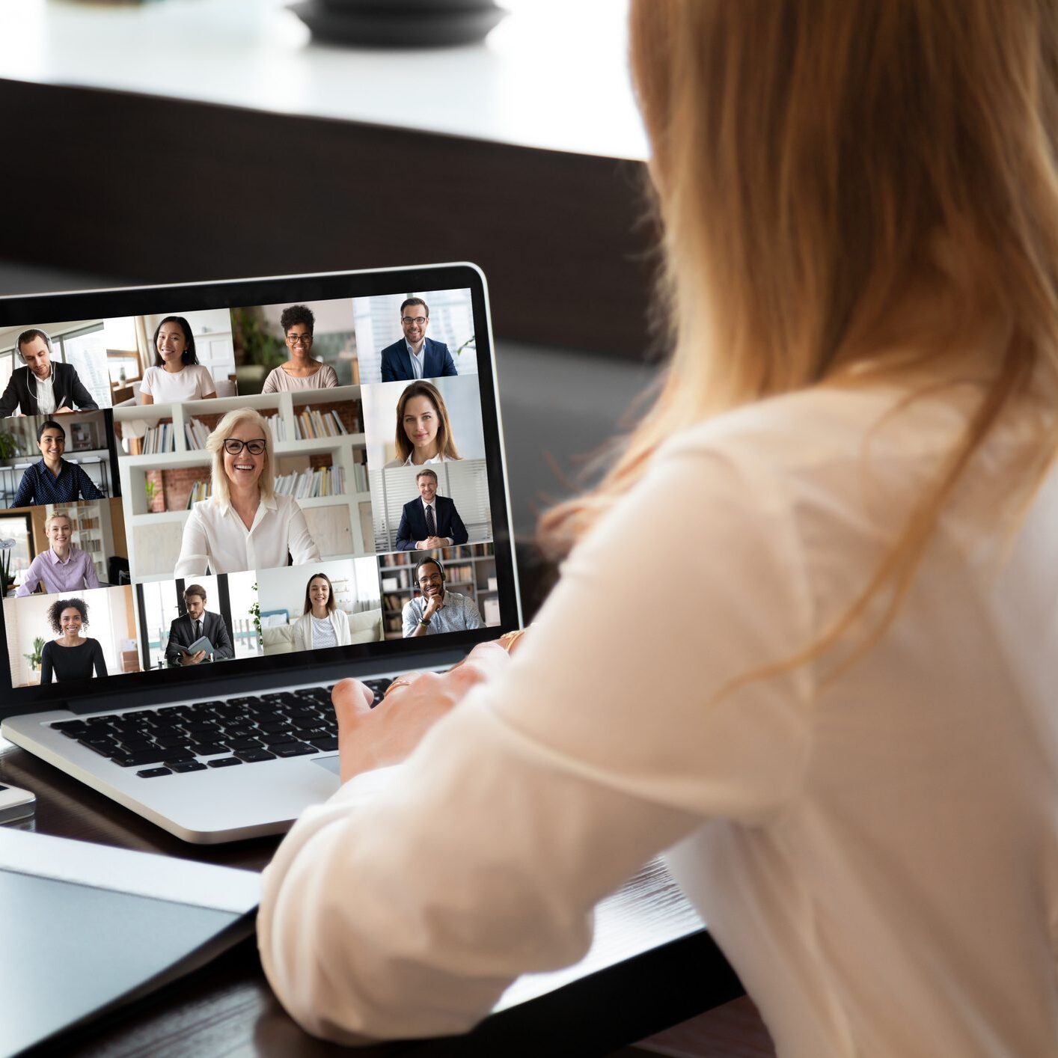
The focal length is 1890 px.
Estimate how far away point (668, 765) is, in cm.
70.9
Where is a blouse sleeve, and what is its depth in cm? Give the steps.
Position in the image: (554, 769)
Edge pixels: (296, 1019), (792, 536)
Apparent size = sqrt((792 - 296)^2 + (1019 - 536)^2) = 692 px
Real size: about 26.3 cm
Depth = focal length * real size / apparent size = 1890 * 26.3 / 692 = 71.8 cm
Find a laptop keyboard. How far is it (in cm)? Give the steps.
Position in the image: (214, 730)
Edge pixels: (58, 730), (378, 698)
Apparent size = sqrt((378 - 58)^2 + (730 - 698)^2) = 322 px
Real size: about 19.0 cm
Depth = focal length * real size / apparent size = 1890 * 19.0 / 322 = 111.5 cm
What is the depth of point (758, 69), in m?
0.758
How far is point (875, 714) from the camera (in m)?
0.732
